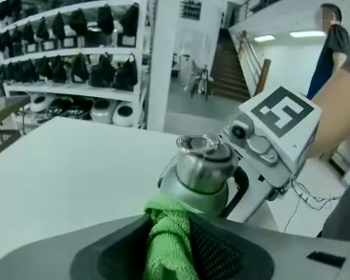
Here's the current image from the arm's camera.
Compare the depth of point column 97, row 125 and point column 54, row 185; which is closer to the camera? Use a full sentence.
From the camera's viewpoint, the closer of point column 97, row 125 and point column 54, row 185 is point column 54, row 185.
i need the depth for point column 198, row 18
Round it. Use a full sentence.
Seen from the camera, point column 198, row 18 lies at a depth of 545 cm.
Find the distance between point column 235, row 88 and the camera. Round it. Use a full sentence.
The estimated depth of point column 235, row 88 from the camera is 392 cm.
